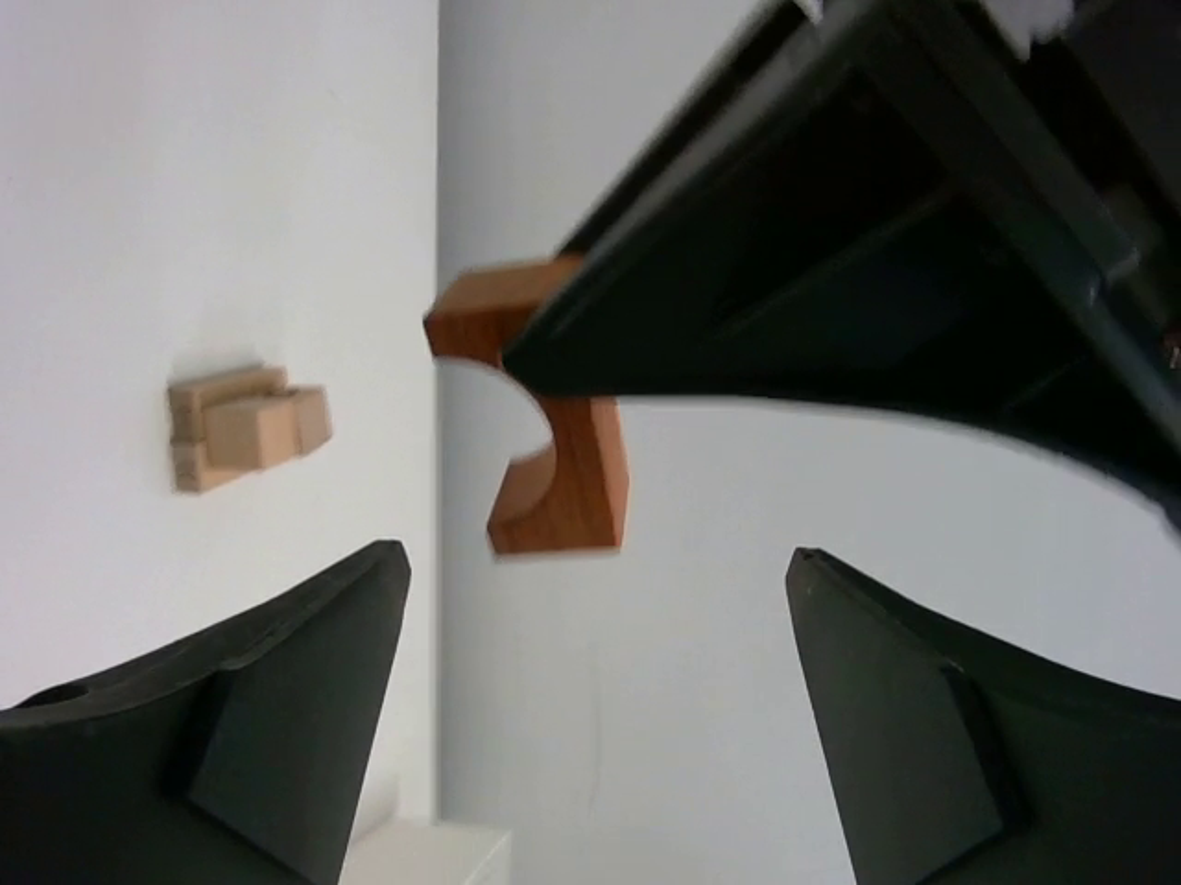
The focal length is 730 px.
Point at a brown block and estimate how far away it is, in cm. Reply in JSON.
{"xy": [248, 432], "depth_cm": 33.6}
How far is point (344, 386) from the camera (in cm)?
49.4
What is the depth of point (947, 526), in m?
0.675
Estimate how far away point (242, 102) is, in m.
0.375
